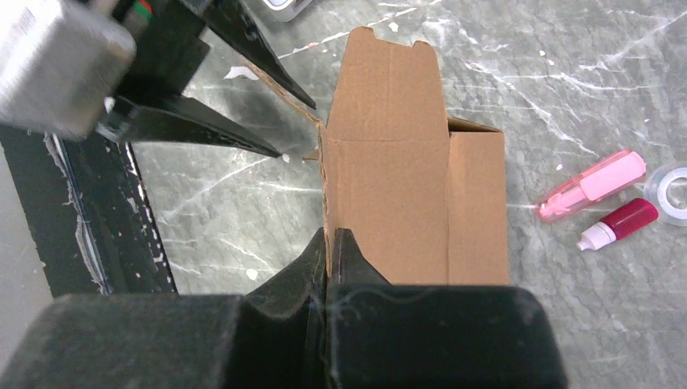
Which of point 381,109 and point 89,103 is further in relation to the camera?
point 381,109

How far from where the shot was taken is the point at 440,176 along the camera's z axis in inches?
7.09

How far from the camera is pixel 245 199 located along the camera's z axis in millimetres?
309

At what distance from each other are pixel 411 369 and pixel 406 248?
143mm

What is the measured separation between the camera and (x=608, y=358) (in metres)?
0.28

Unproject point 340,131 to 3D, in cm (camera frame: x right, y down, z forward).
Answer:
(-0.4, -2.7, 15.4)

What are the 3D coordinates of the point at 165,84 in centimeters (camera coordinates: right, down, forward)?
(-10.8, -6.4, 20.5)

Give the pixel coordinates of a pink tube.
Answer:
[595,185]

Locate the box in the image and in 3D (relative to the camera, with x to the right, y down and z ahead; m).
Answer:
(405, 170), at (0.027, -0.011, 0.170)

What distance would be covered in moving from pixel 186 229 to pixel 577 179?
13.01 inches

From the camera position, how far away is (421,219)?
0.17 metres

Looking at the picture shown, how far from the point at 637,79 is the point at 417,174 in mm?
235

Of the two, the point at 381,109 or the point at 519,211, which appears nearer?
the point at 381,109

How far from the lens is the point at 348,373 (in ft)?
0.10

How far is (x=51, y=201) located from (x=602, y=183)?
474 millimetres

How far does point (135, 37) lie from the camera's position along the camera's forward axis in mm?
153

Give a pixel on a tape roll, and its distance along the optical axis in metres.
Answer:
(663, 185), 0.271 metres

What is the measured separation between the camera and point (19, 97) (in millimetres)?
101

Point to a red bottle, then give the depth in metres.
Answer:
(620, 223), 0.265 metres

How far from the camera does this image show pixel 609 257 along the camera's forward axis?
282 millimetres
